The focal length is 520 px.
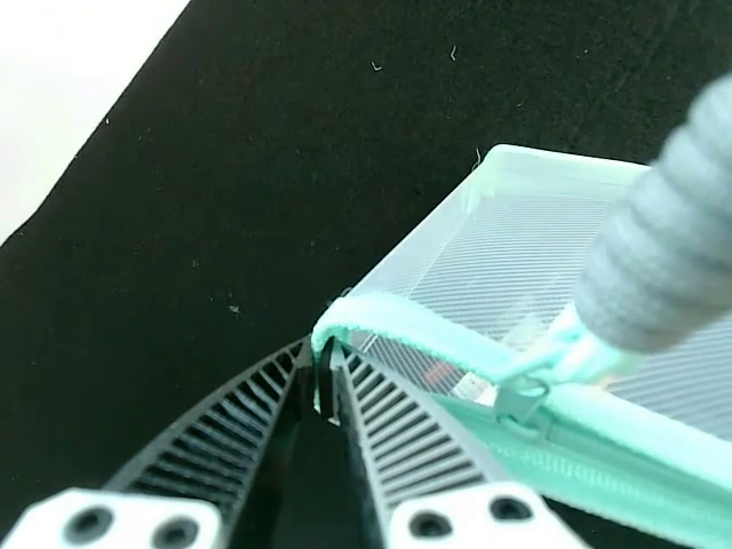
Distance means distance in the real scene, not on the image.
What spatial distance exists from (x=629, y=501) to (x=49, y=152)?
16.12 inches

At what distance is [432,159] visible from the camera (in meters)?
0.291

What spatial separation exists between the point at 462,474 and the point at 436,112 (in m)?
0.243

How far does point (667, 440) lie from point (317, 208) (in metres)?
0.226

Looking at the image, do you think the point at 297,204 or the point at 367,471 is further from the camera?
the point at 297,204

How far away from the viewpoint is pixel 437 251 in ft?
0.869

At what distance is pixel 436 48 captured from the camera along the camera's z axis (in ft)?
0.973

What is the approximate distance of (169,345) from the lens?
33.9 cm

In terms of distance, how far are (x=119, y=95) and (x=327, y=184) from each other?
0.173m

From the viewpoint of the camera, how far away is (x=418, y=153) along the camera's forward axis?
29.5 cm

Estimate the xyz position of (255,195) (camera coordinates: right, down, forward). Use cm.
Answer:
(-6.2, -4.6, 32.8)

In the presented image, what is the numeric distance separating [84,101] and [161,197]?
3.88 inches

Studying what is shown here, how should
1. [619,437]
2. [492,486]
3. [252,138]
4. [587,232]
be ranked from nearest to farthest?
[492,486]
[619,437]
[587,232]
[252,138]

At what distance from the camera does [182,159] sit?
0.349 metres

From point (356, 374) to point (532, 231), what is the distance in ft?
0.540

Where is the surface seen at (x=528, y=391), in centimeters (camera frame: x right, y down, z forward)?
(4.4, 3.1, 13.2)

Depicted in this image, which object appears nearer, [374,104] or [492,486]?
[492,486]

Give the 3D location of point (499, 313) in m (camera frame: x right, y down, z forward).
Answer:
(0.068, 0.021, 0.243)

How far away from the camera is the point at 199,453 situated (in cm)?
9.2

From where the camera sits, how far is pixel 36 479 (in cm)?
36.2

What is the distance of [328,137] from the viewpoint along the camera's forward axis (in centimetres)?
31.5

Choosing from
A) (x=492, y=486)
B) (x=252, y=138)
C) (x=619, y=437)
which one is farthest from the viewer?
(x=252, y=138)

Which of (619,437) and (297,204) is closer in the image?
(619,437)
